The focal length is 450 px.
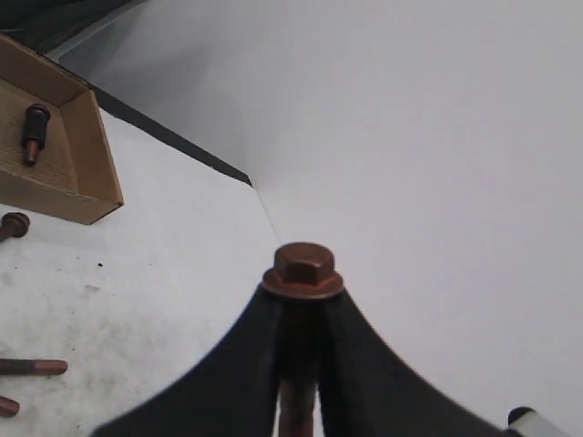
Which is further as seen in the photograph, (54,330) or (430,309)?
(430,309)

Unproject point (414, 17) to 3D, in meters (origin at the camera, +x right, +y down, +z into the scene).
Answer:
(0.214, -0.317, 0.792)

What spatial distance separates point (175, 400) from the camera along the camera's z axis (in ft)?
0.22

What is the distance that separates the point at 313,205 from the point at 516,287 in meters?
0.36

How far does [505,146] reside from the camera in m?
0.69

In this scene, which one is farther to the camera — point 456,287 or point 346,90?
point 346,90

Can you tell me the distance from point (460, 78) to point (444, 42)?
0.237 feet

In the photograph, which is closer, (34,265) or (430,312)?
(34,265)

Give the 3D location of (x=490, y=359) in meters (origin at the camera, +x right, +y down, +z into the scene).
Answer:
(0.289, 0.234, 0.663)

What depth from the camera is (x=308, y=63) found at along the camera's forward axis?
0.90 meters

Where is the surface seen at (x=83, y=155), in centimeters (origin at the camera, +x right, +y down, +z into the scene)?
(-20.9, -4.4, 45.4)

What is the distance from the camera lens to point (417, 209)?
0.75 m

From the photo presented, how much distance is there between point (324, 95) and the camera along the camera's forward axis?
87.1cm

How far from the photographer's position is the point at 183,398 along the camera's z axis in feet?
0.22

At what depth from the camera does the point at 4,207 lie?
0.36 meters

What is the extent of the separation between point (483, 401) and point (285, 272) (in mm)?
679

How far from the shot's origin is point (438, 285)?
2.343ft

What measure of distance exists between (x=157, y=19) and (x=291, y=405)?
46.09 inches

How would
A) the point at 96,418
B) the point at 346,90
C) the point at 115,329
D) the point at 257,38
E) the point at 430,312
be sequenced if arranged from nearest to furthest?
the point at 96,418 < the point at 115,329 < the point at 430,312 < the point at 346,90 < the point at 257,38

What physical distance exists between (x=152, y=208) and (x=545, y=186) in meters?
0.55

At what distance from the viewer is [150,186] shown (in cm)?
57.9

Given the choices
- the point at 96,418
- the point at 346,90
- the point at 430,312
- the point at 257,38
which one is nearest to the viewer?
the point at 96,418

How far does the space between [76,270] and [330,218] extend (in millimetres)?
515
